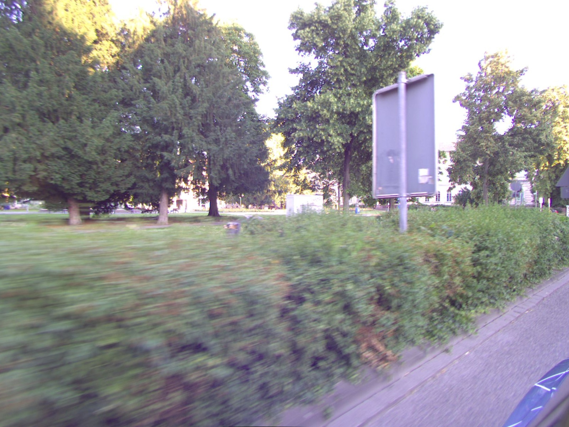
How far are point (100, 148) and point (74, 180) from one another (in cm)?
175

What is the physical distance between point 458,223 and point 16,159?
15.6 meters

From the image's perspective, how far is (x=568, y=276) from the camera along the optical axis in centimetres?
847

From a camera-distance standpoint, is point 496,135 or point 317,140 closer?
point 317,140

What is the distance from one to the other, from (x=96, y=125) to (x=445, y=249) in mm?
16269

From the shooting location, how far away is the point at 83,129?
46.2 ft

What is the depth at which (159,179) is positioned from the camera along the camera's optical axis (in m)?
19.8

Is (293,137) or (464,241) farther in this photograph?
(293,137)

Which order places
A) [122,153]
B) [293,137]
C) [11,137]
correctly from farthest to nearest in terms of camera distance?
[293,137] > [122,153] > [11,137]

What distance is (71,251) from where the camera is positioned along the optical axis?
8.95m

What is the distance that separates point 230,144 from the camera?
67.2 ft

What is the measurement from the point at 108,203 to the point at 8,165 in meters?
19.8

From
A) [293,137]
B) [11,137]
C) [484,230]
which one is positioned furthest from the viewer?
[293,137]

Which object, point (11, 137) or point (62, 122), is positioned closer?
point (11, 137)

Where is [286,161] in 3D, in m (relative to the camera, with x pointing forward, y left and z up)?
(19.88, -0.10, 2.85)

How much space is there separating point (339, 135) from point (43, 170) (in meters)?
12.7

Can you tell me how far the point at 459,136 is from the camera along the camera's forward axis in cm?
3349

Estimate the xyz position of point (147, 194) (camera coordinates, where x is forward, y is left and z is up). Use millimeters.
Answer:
(20160, 8034, 1054)

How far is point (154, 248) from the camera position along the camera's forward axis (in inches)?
395

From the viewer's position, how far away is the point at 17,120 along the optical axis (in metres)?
12.8

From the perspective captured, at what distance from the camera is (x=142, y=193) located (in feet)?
65.5

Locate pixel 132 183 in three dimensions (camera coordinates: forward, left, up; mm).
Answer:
(20017, 8849, 1665)

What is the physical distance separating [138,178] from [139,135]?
7.46 ft
